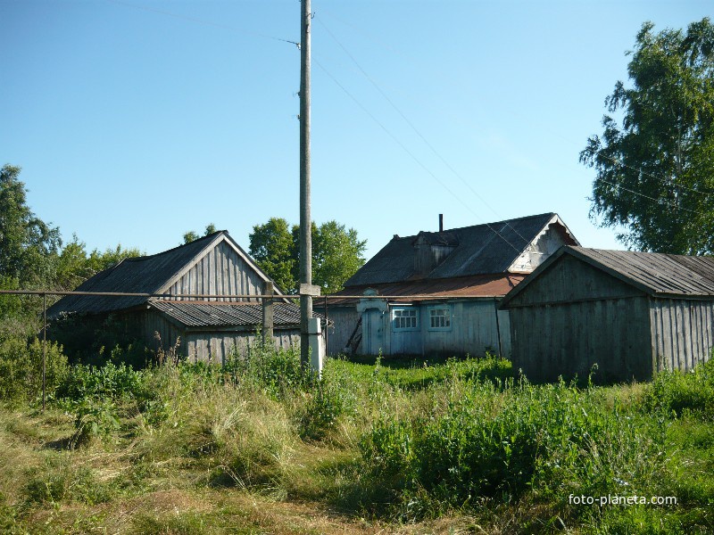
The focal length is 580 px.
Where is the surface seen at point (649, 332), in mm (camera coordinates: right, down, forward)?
(6470, 1432, 12859)

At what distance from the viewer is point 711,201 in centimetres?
3022

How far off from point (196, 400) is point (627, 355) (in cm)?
963

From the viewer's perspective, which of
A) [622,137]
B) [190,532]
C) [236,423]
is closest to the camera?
[190,532]

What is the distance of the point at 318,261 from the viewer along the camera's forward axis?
58062mm

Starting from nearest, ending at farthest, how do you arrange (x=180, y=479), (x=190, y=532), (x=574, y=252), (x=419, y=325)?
(x=190, y=532) → (x=180, y=479) → (x=574, y=252) → (x=419, y=325)

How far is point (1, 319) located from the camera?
23.1 meters

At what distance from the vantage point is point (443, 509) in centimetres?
584

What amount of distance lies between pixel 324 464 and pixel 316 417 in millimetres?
1580

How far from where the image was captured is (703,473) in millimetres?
5949

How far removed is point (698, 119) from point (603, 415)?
29.8 metres

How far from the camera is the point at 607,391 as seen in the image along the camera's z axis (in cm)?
1019

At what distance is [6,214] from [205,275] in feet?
80.6

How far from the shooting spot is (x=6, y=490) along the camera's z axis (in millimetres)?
6082

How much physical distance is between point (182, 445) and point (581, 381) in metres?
9.74

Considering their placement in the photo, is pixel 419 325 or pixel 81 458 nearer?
pixel 81 458

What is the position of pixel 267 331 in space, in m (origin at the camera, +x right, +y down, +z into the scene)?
(-1.91, 1.36, 12.36)

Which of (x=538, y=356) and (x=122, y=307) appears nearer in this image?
(x=538, y=356)

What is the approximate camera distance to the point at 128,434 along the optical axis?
28.0ft

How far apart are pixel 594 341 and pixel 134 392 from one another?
10.4 meters

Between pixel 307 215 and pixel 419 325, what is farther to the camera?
pixel 419 325

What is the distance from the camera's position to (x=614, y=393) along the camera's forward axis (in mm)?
9805

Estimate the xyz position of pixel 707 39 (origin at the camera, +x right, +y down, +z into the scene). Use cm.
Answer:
(1886, -1228, 3128)
